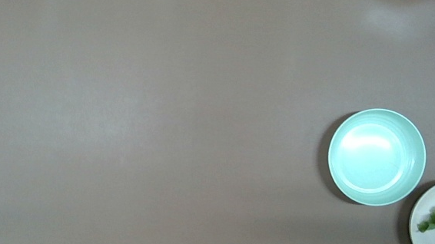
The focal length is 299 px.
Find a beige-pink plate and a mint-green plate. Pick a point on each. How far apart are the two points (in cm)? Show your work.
Beige-pink plate: at (420, 239), depth ≈ 62.1 cm
Mint-green plate: at (377, 157), depth ≈ 62.1 cm
Offset across the image ≈ 19.6 cm
Depth offset = 62.1 - 62.1 = 0.0 cm
Total distance = sqrt(offset across the image^2 + depth offset^2) = sqrt(19.6^2 + 0.0^2) = 19.6 cm
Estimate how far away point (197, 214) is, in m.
0.635
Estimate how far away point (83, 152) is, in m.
0.636
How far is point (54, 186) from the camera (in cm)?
63.8
